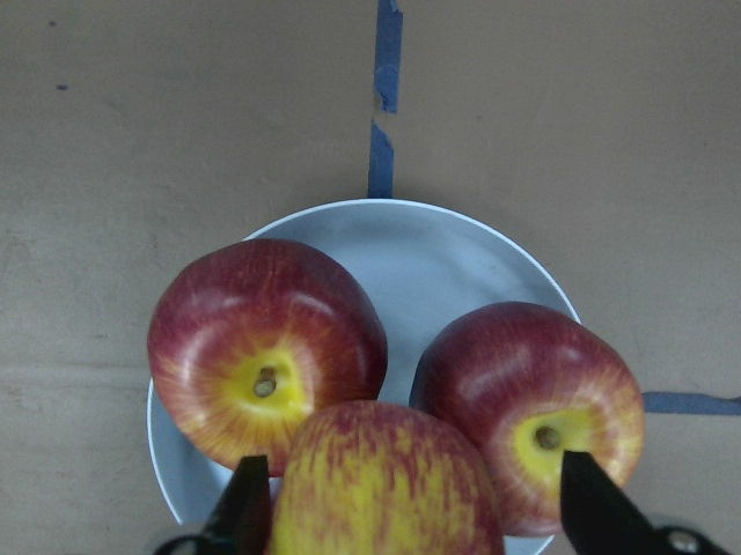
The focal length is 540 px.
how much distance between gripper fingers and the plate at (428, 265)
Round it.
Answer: approx. 0.09 metres
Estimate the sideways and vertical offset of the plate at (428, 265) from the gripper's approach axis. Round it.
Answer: 0.01 metres right; 0.06 metres up
